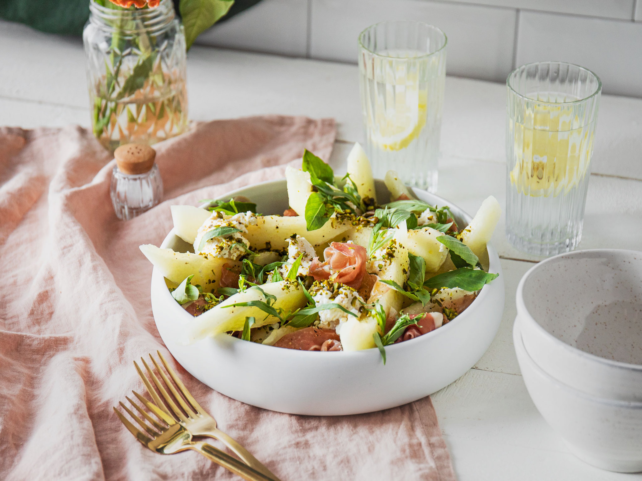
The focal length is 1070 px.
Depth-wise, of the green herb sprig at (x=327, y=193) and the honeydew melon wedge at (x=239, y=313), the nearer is the honeydew melon wedge.
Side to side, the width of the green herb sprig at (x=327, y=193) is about 4 centimeters.
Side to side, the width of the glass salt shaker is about 4 centimeters.
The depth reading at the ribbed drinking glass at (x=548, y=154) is 83 centimeters.
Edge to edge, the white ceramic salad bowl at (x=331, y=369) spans 21 centimeters.
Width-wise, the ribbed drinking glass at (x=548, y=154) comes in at 7 centimeters.
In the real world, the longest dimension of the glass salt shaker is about 6 centimeters.
